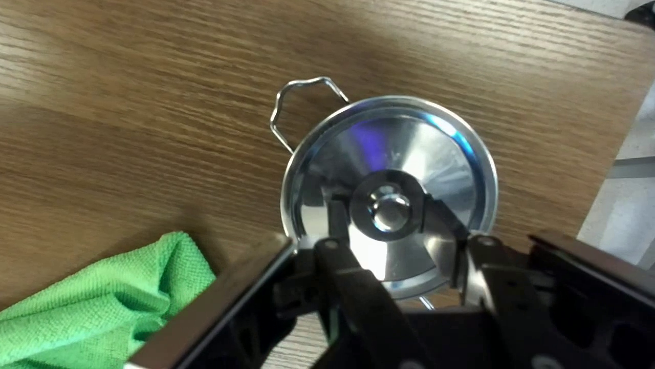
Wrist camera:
What's the minimum gripper opening that fits around the small knob?
Answer:
1.8 cm
What's the camera depth reading for the green cloth?
Answer:
21.7 cm
